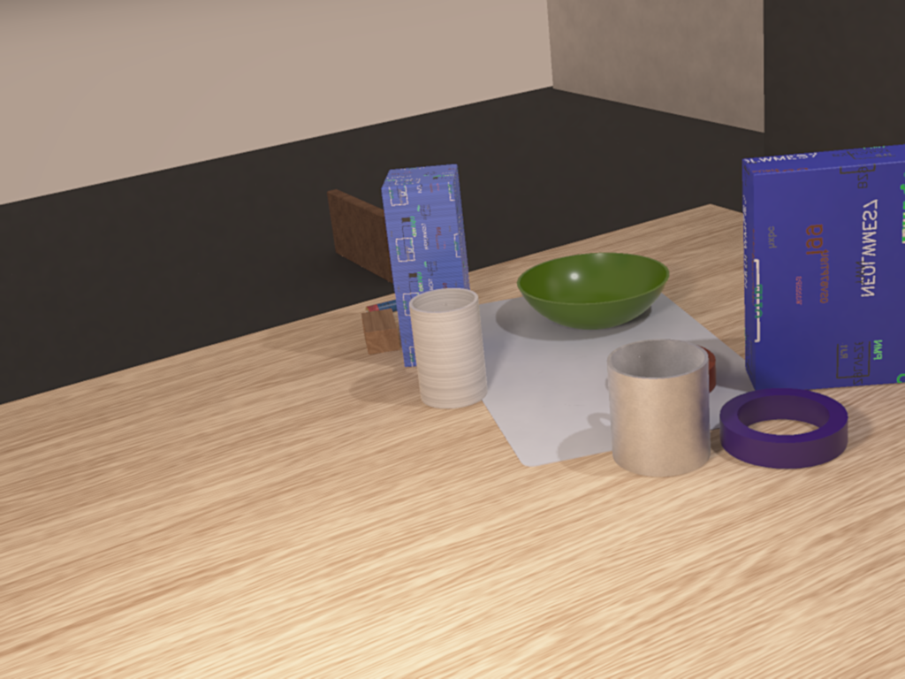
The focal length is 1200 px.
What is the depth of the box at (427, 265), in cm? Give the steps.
Physical span ~ 7.5 cm
Edges: (392, 269), (466, 261)
Span in the image = sqrt((466 - 392)**2 + (269 - 261)**2) = 74 px
Distance from the camera = focal length * physical span / span in the image = 1200 * 7.5 / 74 = 121.6 cm
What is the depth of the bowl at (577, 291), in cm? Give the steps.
Physical span ~ 16.0 cm
Edges: (520, 291), (661, 291)
Span in the image = 661 - 520 = 141 px
Distance from the camera = focal length * physical span / span in the image = 1200 * 16.0 / 141 = 136.2 cm
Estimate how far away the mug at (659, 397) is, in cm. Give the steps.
Physical span ~ 12.0 cm
Edges: (656, 340), (664, 475)
Span in the image = sqrt((664 - 656)**2 + (475 - 340)**2) = 135 px
Distance from the camera = focal length * physical span / span in the image = 1200 * 12.0 / 135 = 106.7 cm
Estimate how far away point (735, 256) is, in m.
1.48
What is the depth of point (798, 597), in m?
0.82
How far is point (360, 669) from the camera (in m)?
0.80
